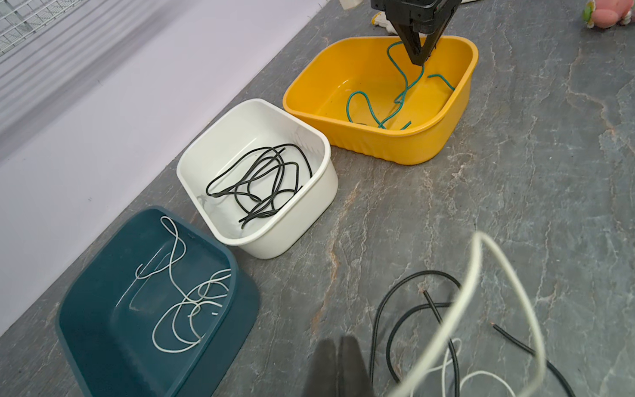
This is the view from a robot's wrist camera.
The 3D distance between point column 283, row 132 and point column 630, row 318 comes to 16.4 inches.
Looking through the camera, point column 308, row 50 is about 24.9 inches away.
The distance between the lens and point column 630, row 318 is 7.8 inches.
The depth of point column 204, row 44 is 24.0 inches.
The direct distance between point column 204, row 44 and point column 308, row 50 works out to 8.5 inches.
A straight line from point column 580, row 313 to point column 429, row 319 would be 4.4 inches long.
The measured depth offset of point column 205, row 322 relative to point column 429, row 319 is 3.6 inches.
